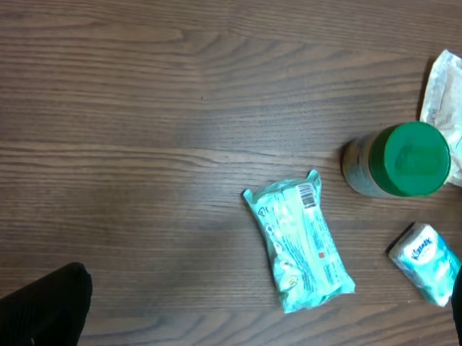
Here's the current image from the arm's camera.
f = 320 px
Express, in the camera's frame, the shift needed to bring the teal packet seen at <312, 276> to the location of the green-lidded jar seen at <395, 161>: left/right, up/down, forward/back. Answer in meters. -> 0.065 metres to the right, 0.110 metres up and 0.036 metres back
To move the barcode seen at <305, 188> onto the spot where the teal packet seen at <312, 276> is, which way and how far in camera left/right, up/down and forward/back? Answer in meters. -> 0.005 metres to the right, 0.084 metres down and 0.012 metres back
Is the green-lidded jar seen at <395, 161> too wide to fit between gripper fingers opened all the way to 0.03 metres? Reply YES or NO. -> YES
